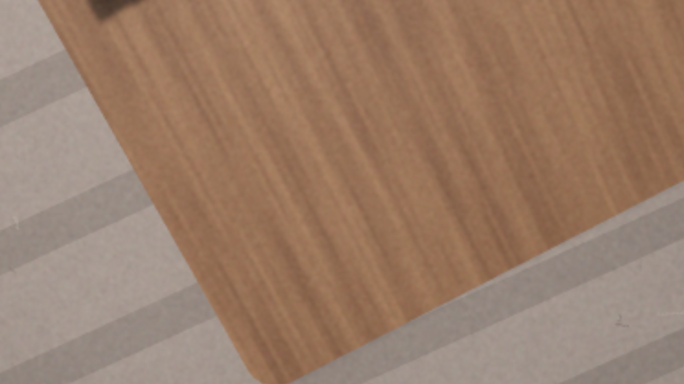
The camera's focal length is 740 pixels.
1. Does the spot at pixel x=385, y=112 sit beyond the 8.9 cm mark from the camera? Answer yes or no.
Yes.
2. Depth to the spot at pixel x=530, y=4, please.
Approx. 21.5 cm.
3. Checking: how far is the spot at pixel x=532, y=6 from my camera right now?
Approx. 21.5 cm.
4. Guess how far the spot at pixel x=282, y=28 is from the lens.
Approx. 21.3 cm.
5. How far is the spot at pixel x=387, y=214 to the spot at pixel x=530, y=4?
Approx. 7.3 cm.
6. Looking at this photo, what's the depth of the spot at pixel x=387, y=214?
Approx. 21.9 cm.
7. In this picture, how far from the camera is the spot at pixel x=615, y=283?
Approx. 22.4 cm.
